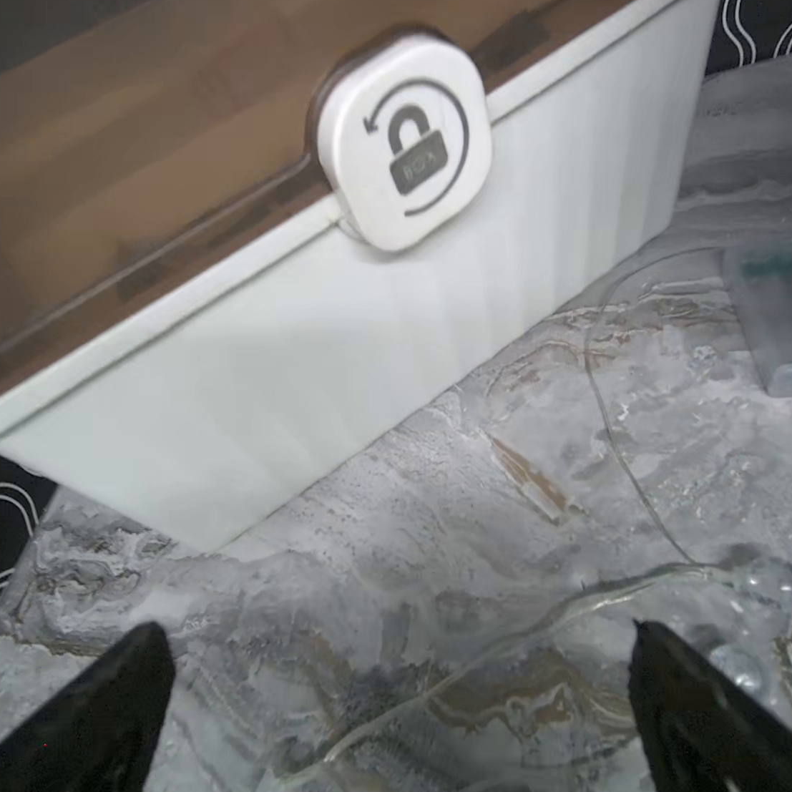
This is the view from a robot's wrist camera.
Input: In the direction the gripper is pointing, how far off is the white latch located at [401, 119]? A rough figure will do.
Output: The white latch located at [401, 119] lies ahead of the gripper tips, along the gripper axis, by 0.09 meters.
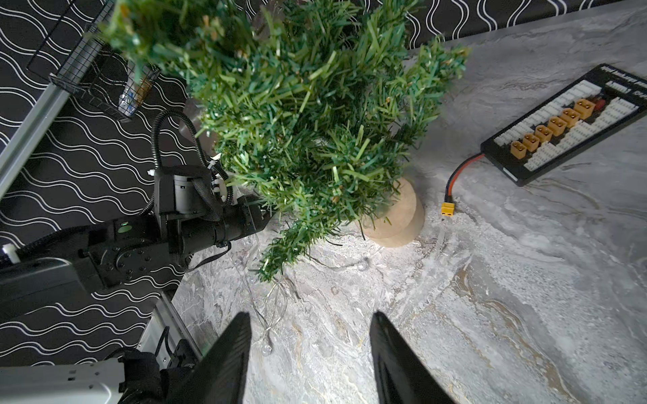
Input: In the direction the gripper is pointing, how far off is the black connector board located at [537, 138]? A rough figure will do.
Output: The black connector board located at [537, 138] lies ahead of the gripper tips, along the gripper axis, by 0.21 meters.
